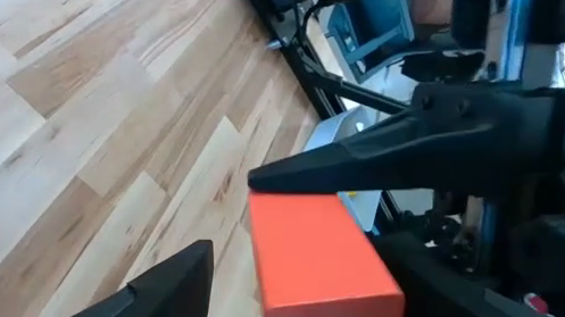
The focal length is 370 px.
- How far is the red-orange bar @ (329,289) from where the fingertips are? Tell me briefly.
- Estimated at 0.029 m.
